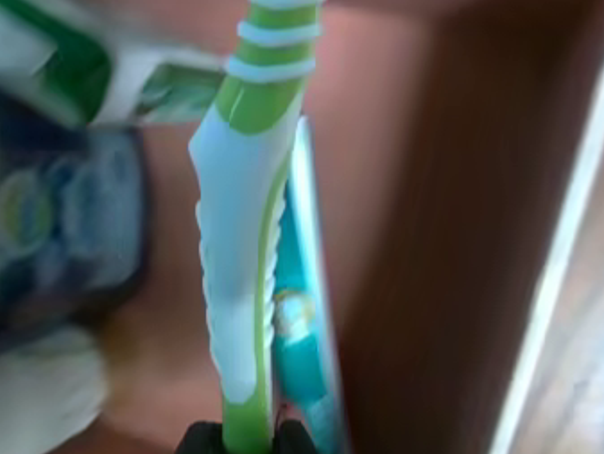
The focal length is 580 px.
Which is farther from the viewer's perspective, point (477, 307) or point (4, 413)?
point (477, 307)

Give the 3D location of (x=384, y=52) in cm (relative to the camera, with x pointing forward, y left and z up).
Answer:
(21.5, -2.9, 6.2)

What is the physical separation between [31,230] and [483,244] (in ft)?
0.49

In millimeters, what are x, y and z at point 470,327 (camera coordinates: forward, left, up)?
(212, -58, -35)

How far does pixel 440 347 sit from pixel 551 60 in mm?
103

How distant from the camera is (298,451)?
0.08 metres

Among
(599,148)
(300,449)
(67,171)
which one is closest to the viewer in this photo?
(300,449)

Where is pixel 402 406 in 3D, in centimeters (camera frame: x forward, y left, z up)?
(21.8, -3.6, -6.6)

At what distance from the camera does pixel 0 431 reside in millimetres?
156

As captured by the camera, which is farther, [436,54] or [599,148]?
[436,54]

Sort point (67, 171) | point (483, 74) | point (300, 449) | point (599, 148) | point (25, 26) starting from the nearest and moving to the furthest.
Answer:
point (300, 449)
point (599, 148)
point (25, 26)
point (67, 171)
point (483, 74)

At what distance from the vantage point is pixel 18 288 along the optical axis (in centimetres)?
15.8

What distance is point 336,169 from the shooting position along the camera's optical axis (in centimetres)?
22.0

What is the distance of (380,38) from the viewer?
0.21 meters

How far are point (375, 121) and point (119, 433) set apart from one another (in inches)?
6.56

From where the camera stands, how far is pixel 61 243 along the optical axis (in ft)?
0.56

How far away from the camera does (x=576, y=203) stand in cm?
12.0

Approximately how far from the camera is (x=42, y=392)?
17.7 cm

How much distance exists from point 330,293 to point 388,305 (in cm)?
2.1

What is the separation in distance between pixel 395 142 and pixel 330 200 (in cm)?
3.1

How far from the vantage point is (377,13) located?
214 mm

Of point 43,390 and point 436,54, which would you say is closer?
point 43,390

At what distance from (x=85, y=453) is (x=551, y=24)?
221 millimetres
